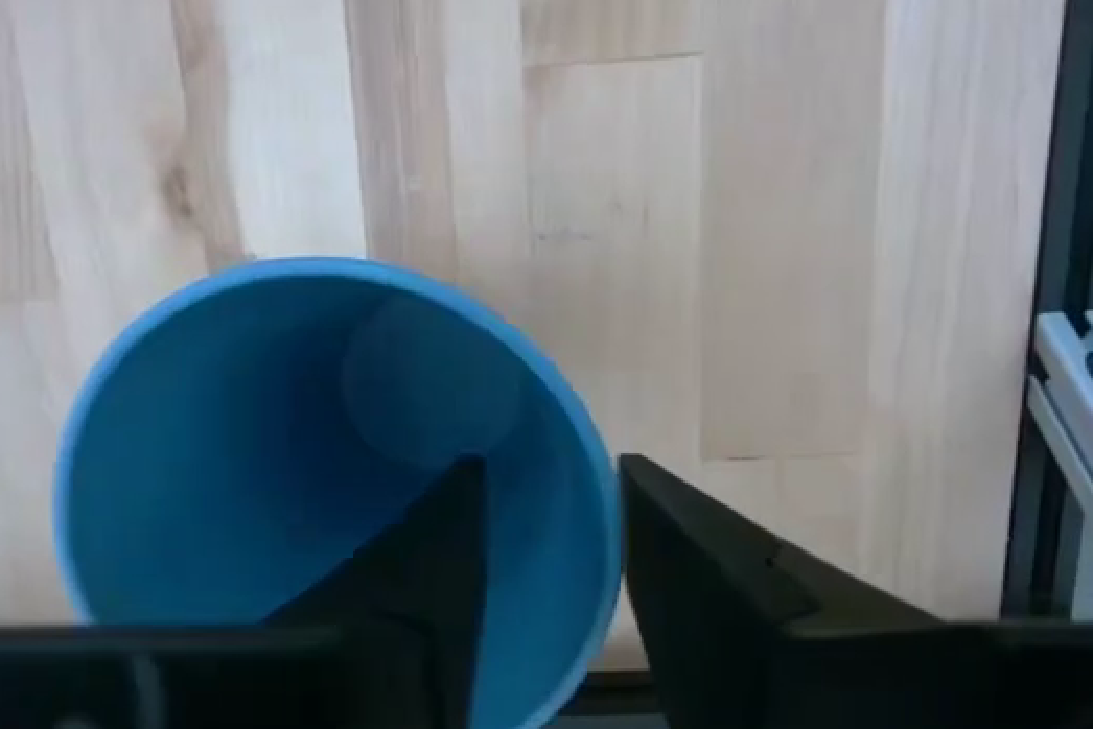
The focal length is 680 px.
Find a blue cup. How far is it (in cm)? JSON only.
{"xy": [289, 395], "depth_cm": 16.1}
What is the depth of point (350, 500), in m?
0.174
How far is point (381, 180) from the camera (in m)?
0.180
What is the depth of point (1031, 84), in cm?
16.9
